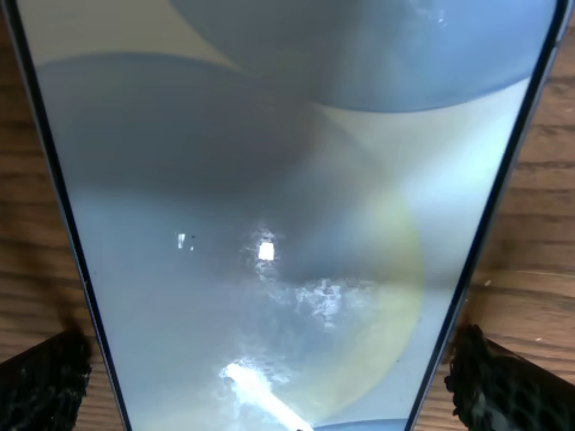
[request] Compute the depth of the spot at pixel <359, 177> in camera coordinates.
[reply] Roughly 68mm from the viewpoint.
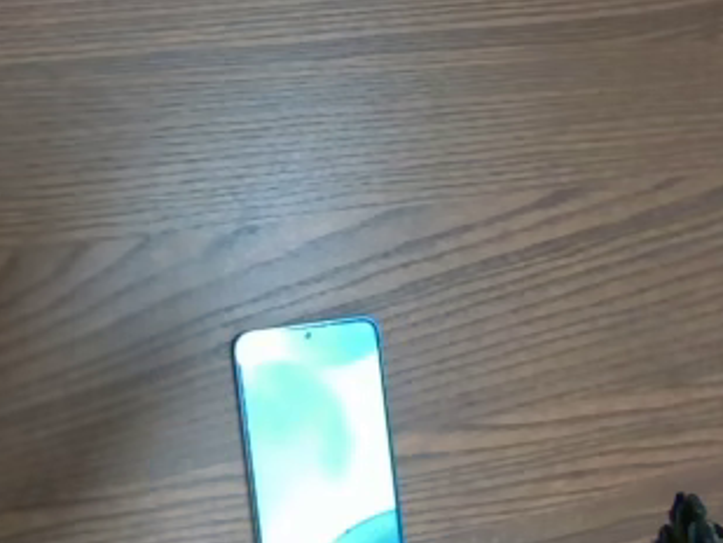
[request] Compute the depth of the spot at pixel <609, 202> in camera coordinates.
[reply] Roughly 450mm from the viewpoint.
